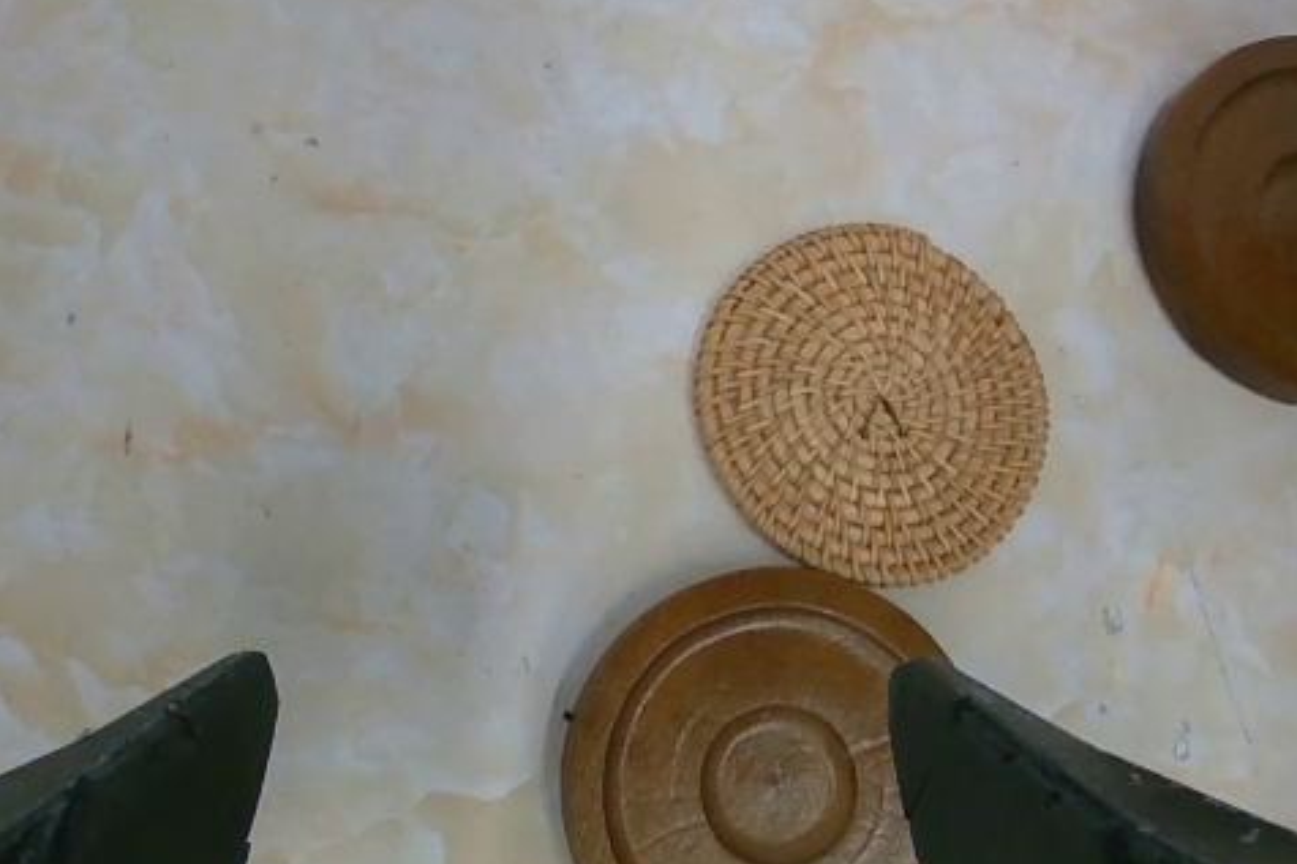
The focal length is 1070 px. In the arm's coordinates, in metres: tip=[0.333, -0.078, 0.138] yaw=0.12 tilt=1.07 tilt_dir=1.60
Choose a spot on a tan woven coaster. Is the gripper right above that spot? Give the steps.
Tan woven coaster: at (867, 377)
Spot straight below the gripper: (518, 716)
Gap right in the picture ≈ 0.092 m
Gap up in the picture ≈ 0.090 m
Picture right, in the arm's axes = (cos(yaw), sin(yaw)) = (cos(0.12), sin(0.12)) = (0.993, 0.120)
Picture up, in the arm's axes = (-sin(yaw), cos(yaw)) = (-0.120, 0.993)
Move = gap right × picture right + gap up × picture up = 0.092 × (0.993, 0.120) + 0.090 × (-0.120, 0.993) = (0.081, 0.100) m
Target = tip + move = (0.333, -0.078) + (0.081, 0.100) = (0.414, 0.022) m
Distance to move = √(0.081² + 0.100²) = 0.129 m
Lined up (within 0.02 m)? 0.129 ≥ 0.02, so no
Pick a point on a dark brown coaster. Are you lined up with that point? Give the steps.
Dark brown coaster: at (1260, 164)
Spot straight below the gripper: (518, 716)
Gap right in the picture ≈ 0.213 m
Gap up in the picture ≈ 0.158 m
Picture right, in the arm's axes = (cos(yaw), sin(yaw)) = (cos(0.12), sin(0.12)) = (0.993, 0.120)
Picture up, in the arm's axes = (-sin(yaw), cos(yaw)) = (-0.120, 0.993)
Move = gap right × picture right + gap up × picture up = 0.213 × (0.993, 0.120) + 0.158 × (-0.120, 0.993) = (0.193, 0.182) m
Target = tip + move = (0.333, -0.078) + (0.193, 0.182) = (0.526, 0.104) m
Distance to move = √(0.193² + 0.182²) = 0.265 m
Lined up (within 0.02 m)? 0.265 ≥ 0.02, so no
